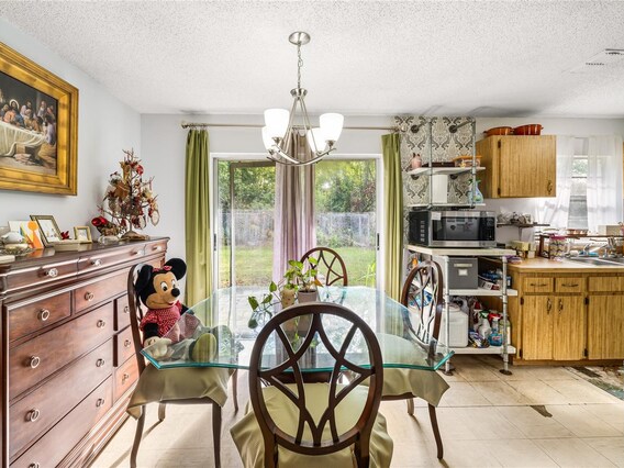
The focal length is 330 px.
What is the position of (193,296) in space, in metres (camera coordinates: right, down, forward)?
(-1.23, 0.65, 3.37)

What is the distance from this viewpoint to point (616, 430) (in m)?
2.15

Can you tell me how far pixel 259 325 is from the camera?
6.01ft

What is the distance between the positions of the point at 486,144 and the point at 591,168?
49.7 inches

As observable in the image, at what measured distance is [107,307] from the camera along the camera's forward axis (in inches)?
77.6

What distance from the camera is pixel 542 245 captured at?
11.5ft

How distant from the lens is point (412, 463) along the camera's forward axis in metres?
1.82

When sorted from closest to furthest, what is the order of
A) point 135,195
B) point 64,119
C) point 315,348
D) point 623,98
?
point 315,348 → point 64,119 → point 135,195 → point 623,98

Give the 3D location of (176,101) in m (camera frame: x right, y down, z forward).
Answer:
(-1.28, -1.25, 3.05)

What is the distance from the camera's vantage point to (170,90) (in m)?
2.79

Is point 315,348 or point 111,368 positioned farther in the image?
point 111,368

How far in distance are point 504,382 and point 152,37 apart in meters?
3.60

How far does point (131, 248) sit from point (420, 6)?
7.48 ft

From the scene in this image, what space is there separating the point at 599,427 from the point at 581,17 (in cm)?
247

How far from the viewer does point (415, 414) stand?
7.49 ft

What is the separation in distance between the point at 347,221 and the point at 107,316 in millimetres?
2466

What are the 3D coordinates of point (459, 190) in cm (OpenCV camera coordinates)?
(159, -47, 362)

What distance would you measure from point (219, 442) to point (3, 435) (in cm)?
87

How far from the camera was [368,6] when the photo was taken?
173 cm

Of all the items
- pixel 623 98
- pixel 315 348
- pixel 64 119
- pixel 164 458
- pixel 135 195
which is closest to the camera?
pixel 315 348

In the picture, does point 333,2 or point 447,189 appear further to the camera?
point 447,189

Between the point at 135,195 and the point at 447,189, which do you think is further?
the point at 447,189

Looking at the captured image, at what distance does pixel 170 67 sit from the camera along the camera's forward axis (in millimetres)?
2372
